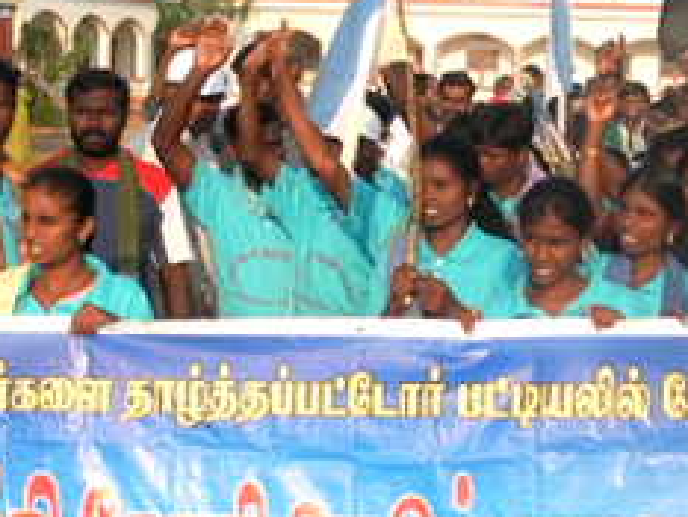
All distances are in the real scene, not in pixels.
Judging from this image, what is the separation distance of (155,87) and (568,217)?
2594mm

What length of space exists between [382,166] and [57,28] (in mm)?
36852

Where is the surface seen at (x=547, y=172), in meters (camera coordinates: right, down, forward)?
(0.84, -0.35, 7.39)

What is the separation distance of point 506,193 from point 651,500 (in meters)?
2.14

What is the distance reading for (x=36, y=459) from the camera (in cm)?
448

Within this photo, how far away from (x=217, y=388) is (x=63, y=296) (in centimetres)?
59

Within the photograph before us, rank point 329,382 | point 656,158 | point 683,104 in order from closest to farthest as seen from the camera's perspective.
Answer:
point 329,382 < point 656,158 < point 683,104

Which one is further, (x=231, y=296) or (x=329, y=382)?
(x=231, y=296)

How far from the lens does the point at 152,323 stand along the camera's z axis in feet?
14.7

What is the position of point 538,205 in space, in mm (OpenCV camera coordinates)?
(519, -142, 4799)

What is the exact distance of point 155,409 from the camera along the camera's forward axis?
443 cm

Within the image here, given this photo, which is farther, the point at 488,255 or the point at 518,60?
the point at 518,60

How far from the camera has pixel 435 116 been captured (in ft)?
31.3

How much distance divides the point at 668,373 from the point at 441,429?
56cm

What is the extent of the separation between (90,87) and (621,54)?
14.4 ft

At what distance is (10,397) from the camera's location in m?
4.50

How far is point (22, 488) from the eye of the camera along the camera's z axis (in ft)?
14.7

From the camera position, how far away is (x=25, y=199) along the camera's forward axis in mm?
4716

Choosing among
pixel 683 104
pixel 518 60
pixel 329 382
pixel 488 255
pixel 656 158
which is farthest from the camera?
pixel 518 60

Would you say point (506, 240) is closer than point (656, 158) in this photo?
Yes

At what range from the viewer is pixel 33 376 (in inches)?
177

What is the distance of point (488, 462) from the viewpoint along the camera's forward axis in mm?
4255

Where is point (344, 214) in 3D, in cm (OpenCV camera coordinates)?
(0, -14, 576)
